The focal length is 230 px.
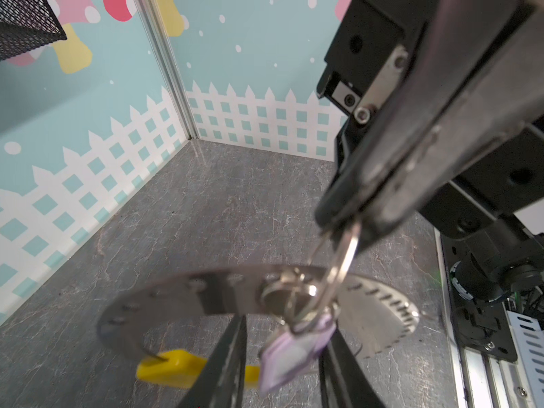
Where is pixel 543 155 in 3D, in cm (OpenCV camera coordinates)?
(9.4, -1.6, 7.5)

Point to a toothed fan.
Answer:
(380, 318)

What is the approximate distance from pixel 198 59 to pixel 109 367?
2.145 ft

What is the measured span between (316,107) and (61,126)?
1.849 ft

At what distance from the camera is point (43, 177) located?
0.462 metres

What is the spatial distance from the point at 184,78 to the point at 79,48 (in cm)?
25.0

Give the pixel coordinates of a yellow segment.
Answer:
(168, 367)

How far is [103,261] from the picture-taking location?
478mm

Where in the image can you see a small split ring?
[345,247]

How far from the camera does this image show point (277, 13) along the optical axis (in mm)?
484

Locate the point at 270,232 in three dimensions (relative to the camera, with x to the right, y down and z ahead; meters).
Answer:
(-0.002, 0.056, 0.488)

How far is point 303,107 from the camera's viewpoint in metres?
0.606

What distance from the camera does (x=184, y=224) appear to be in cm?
52.6

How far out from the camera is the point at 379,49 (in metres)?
0.091

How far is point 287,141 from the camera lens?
697 millimetres

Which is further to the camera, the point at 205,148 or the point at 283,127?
the point at 205,148

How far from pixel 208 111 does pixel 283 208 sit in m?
0.414

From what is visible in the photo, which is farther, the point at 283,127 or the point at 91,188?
the point at 283,127

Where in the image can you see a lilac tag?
[292, 353]

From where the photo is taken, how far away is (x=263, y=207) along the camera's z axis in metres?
0.536

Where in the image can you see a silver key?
(279, 296)

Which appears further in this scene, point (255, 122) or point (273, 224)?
point (255, 122)
